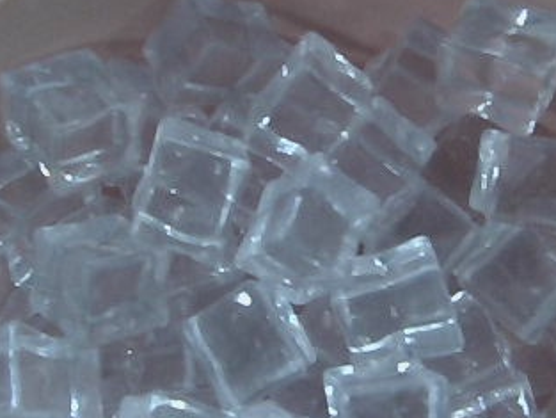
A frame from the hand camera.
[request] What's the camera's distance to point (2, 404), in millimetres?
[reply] 166 mm
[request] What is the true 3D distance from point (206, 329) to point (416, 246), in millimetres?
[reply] 50 mm
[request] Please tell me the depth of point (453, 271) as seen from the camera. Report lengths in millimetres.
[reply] 189 mm
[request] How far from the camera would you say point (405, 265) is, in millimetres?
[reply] 182 mm
